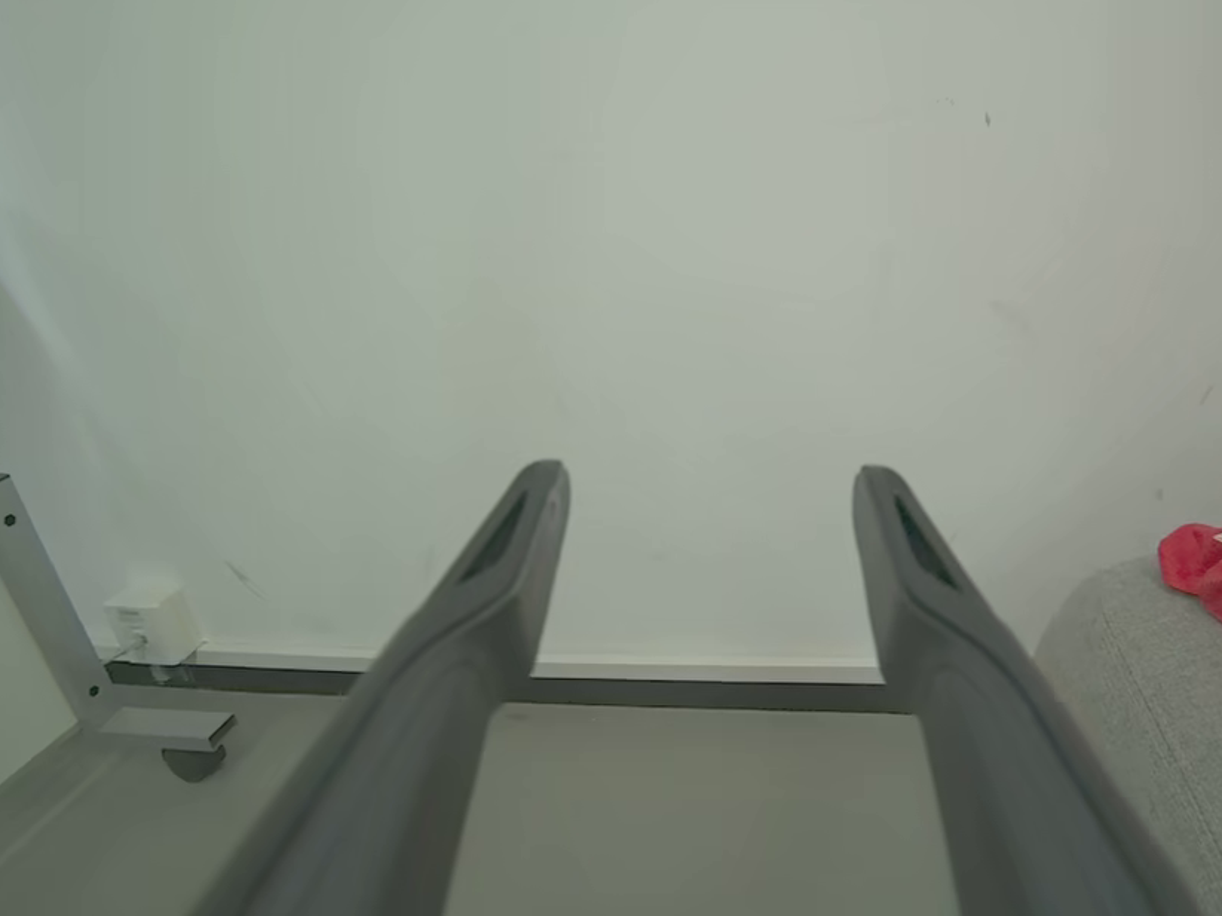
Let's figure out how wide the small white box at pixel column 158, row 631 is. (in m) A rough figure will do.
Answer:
0.09 m
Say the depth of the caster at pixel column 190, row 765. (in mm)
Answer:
806 mm
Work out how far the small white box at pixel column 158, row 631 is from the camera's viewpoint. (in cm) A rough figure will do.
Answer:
89 cm
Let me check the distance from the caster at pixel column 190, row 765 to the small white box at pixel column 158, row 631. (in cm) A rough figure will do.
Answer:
18 cm
